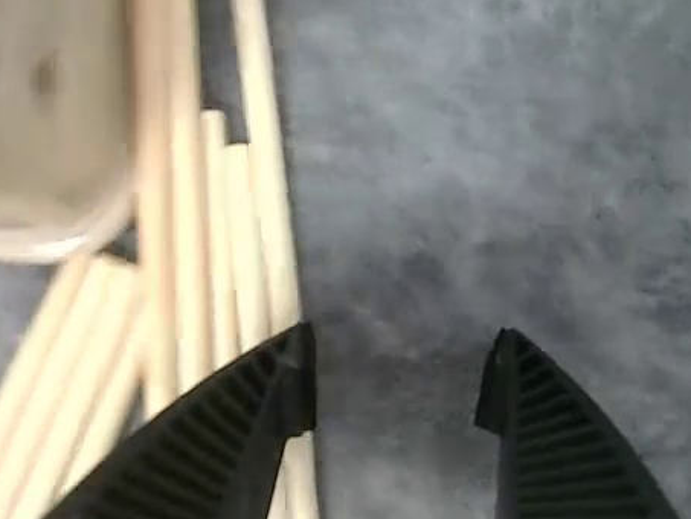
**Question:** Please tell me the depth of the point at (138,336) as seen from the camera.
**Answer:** 12.7 centimetres

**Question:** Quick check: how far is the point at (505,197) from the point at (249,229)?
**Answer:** 4.7 centimetres

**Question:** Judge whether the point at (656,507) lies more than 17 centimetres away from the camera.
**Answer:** no

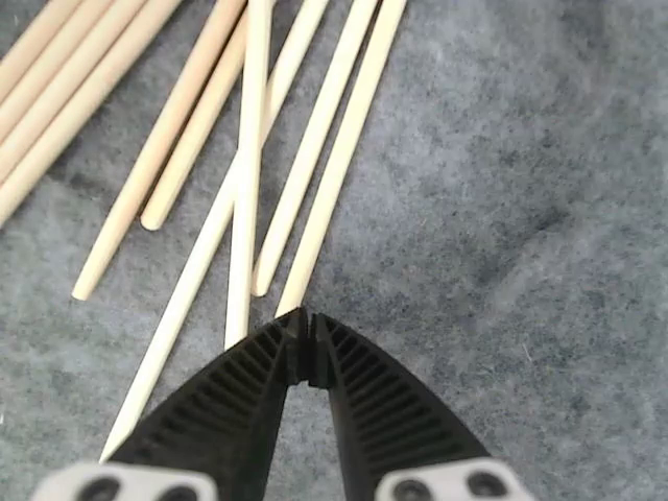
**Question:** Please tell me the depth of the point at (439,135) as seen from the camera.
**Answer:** 13.4 centimetres

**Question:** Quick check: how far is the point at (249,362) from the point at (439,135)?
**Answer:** 8.1 centimetres

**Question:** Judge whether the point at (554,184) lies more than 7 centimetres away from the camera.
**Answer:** yes

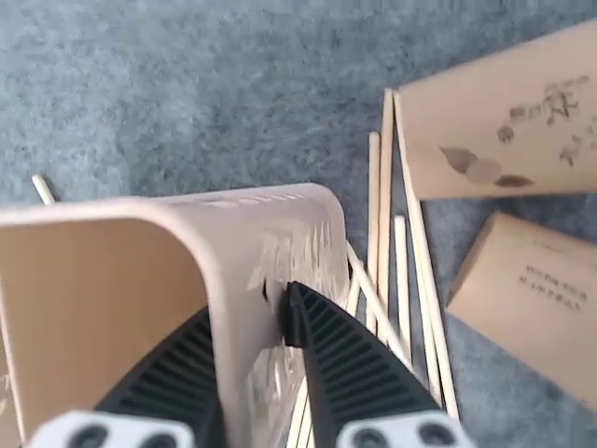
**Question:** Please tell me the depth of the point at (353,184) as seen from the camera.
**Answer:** 23.3 centimetres

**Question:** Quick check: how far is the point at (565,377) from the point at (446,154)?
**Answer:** 9.9 centimetres

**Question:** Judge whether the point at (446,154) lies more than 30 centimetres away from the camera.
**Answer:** no

